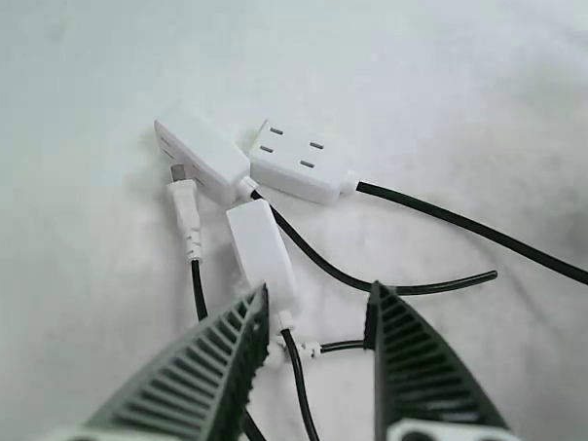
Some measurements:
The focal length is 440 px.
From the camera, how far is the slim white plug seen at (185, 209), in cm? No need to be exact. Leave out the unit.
18
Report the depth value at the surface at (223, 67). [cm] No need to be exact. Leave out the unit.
23
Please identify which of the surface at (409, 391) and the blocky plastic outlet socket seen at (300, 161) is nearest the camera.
surface at (409, 391)
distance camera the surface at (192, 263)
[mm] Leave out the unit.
177
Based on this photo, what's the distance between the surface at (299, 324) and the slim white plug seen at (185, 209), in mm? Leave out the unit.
66
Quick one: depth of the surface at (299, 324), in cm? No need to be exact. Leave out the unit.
18
